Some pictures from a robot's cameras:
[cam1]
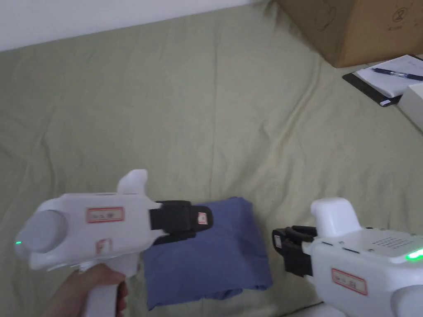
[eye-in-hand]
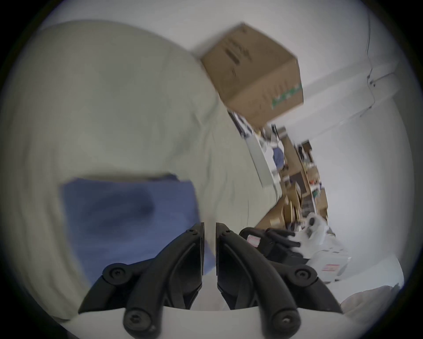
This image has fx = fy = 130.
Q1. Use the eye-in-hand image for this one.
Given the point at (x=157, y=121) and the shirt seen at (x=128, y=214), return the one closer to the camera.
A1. the shirt seen at (x=128, y=214)

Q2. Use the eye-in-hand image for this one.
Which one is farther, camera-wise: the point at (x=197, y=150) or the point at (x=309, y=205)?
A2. the point at (x=309, y=205)

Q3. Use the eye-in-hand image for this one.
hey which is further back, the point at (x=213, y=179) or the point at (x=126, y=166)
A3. the point at (x=213, y=179)

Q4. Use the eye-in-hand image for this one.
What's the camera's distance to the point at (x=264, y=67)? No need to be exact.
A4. 48 centimetres

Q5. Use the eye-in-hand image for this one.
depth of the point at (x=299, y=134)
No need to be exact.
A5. 229 centimetres

